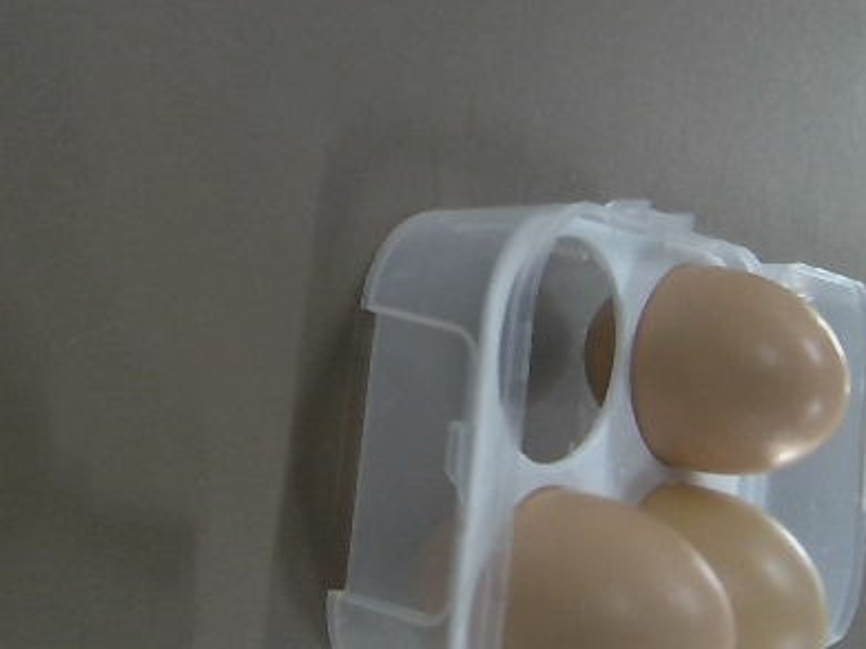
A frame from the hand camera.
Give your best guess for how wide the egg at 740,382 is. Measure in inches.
1.6

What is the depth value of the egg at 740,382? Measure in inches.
7.7

